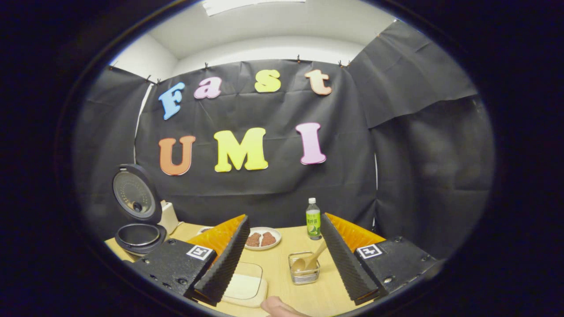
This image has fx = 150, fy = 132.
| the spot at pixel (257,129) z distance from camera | 93.8 cm. |
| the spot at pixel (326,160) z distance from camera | 89.9 cm. |
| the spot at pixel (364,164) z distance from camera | 86.1 cm. |
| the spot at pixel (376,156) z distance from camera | 84.1 cm. |
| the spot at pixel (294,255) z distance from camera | 41.8 cm. |
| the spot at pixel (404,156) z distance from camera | 59.4 cm. |
